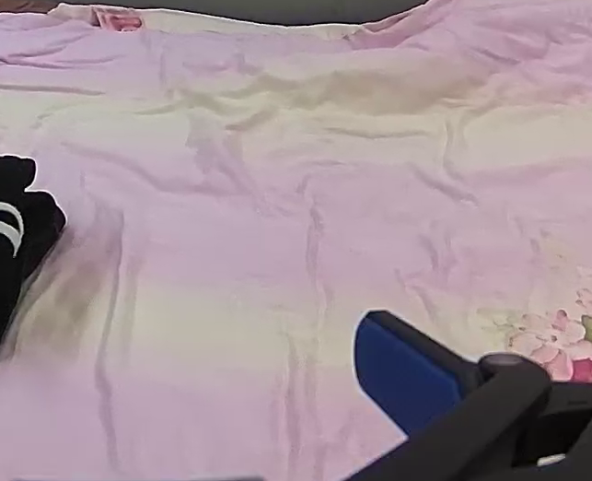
> Can you measure the spot at (289,161) to the spot at (45,205)?
[A] 542 millimeters
[B] 890 millimeters
[C] 330 millimeters
C
> What depth does the camera see the spot at (57,87) at?
[A] 1652 millimeters
[B] 1018 millimeters
B
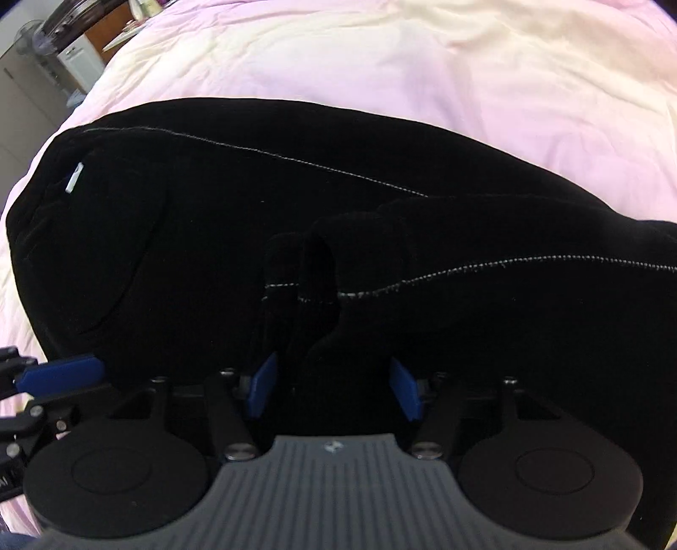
> Can you measure the spot at (576,169) to the spot at (276,27)?
[A] 3305 millimeters
[B] 412 millimeters
[C] 1651 millimeters
[D] 825 millimeters
B
> What depth does the camera see the spot at (245,30) at?
[A] 665 millimeters
[B] 358 millimeters
B
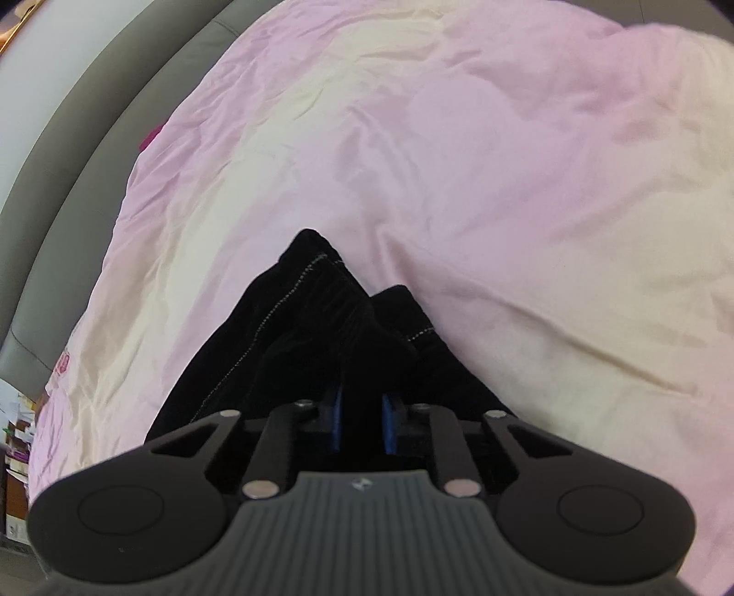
> Can you measure the spot at (457,325) to the spot at (448,80)?
[A] 268 millimeters
[B] 126 millimeters
A
> What depth does the camera see the spot at (440,18) at?
[A] 206 millimeters
[B] 357 millimeters
B
